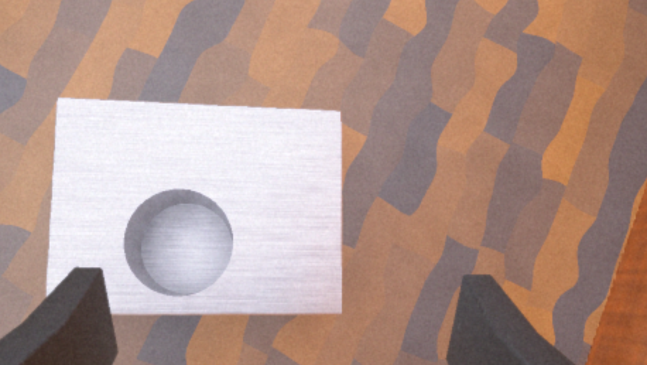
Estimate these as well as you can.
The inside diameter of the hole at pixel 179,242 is 3.6cm.
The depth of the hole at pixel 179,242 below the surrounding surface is 3.4cm.
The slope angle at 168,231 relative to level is 0°.
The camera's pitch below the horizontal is 75°.
